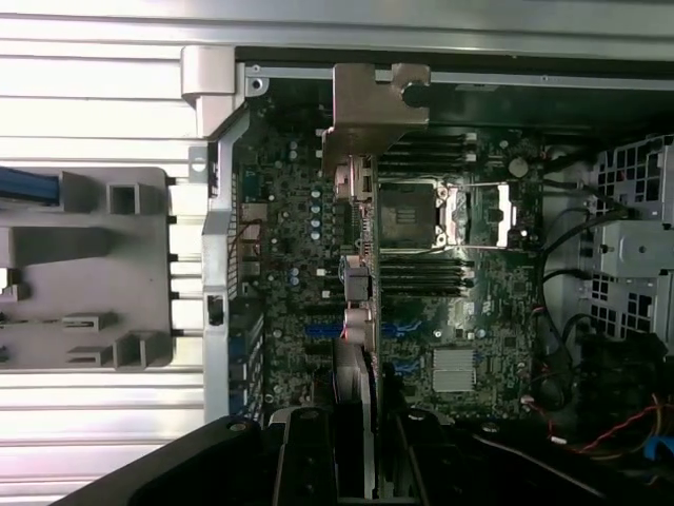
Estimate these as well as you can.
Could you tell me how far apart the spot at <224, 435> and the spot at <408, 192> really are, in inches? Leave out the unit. 14.0
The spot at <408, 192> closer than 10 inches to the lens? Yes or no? no
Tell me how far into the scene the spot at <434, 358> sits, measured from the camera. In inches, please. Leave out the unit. 16.8
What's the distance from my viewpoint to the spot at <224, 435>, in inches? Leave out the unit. 3.7
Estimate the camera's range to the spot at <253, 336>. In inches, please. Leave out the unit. 13.8
